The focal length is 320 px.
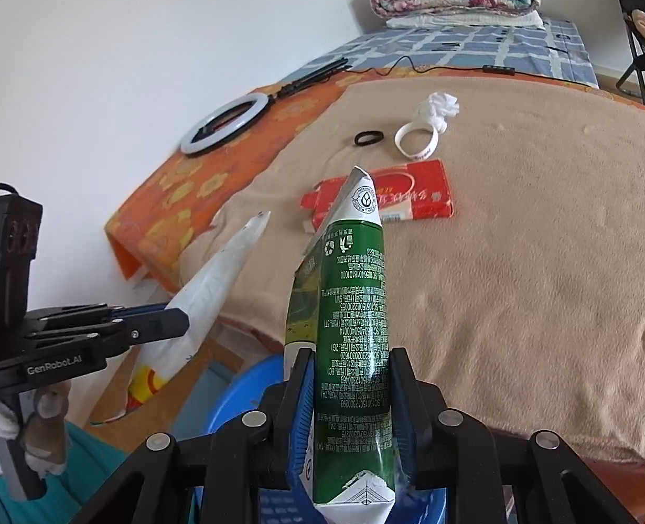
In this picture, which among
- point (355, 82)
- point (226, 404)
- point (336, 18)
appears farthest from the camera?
point (336, 18)

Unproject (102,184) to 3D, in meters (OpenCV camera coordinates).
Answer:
(-0.565, -0.199, 0.667)

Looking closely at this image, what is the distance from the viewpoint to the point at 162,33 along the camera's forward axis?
640mm

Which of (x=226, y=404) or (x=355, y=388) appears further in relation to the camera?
(x=226, y=404)

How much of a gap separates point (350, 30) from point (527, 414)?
5.011ft

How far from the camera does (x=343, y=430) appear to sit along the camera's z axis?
9.8 centimetres

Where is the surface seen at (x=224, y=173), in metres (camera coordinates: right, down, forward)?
(-0.176, -0.156, 0.542)

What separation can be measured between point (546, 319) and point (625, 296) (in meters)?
0.080

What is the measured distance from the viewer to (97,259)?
698 mm

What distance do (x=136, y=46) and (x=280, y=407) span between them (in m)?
0.937

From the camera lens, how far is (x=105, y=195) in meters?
0.681

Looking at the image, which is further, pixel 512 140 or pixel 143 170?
pixel 143 170

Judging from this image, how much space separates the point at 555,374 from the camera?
0.540 ft

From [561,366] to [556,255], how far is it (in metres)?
0.097

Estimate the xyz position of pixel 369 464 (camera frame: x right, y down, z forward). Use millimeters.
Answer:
(15, 70, 95)

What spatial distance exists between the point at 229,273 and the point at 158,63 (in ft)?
2.677

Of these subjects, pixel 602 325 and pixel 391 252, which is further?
pixel 391 252

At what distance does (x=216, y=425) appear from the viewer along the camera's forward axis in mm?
294

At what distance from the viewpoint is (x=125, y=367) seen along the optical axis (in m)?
0.770

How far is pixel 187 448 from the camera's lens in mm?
70

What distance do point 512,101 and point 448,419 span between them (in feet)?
1.606

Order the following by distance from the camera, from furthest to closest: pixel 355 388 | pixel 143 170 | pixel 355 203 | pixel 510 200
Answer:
pixel 143 170 > pixel 510 200 > pixel 355 203 > pixel 355 388

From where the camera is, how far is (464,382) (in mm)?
189
